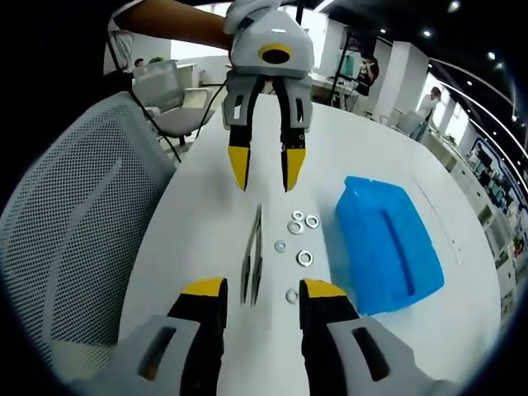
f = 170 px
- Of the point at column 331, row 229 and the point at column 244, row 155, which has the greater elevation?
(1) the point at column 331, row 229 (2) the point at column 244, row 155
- (2) the point at column 244, row 155
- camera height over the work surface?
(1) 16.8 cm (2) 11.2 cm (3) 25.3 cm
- (1) 16.8 cm
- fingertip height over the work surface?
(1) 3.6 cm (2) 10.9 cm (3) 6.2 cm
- (1) 3.6 cm
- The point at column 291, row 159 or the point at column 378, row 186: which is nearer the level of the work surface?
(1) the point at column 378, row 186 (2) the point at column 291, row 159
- (1) the point at column 378, row 186
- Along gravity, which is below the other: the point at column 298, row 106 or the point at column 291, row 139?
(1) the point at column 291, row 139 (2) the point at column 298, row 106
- (1) the point at column 291, row 139
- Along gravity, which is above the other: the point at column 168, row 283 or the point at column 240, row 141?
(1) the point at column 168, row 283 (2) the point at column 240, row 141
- (2) the point at column 240, row 141
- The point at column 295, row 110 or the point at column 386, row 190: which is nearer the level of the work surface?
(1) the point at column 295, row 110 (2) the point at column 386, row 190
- (2) the point at column 386, row 190
